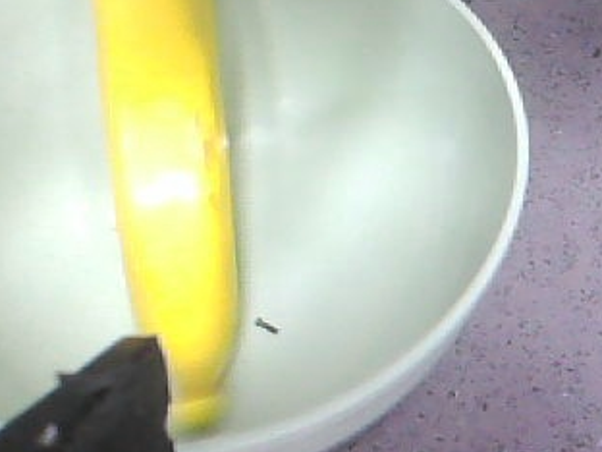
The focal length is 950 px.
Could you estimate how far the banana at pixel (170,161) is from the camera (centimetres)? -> 31.3 cm.
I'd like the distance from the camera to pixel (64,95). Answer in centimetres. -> 35.1 cm.
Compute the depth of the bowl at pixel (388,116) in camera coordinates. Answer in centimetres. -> 34.5 cm.
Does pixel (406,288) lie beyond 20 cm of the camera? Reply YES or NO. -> YES.
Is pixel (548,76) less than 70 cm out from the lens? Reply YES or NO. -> YES.
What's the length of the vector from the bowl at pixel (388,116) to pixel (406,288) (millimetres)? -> 66 mm.
